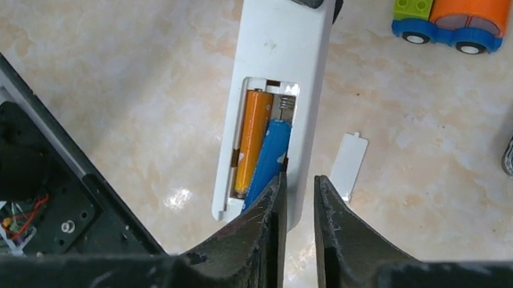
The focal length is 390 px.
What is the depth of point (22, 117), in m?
0.456
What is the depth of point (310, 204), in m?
0.369
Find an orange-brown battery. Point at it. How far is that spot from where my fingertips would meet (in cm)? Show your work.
Where the fingertips would meet: at (300, 183), depth ≈ 14.9 cm
Orange-brown battery: at (259, 101), depth ≈ 15.7 cm
Ahead = object depth − fingertip depth = 15.7 − 14.9 = 0.8 cm
Right of the fingertips ≈ -1.7 cm
Down from the fingertips ≈ -3.2 cm
Distance = √(ahead² + right² + down²) = √(0.8² + (-1.7)² + (-3.2)²) = 3.7 cm
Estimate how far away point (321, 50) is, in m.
0.153
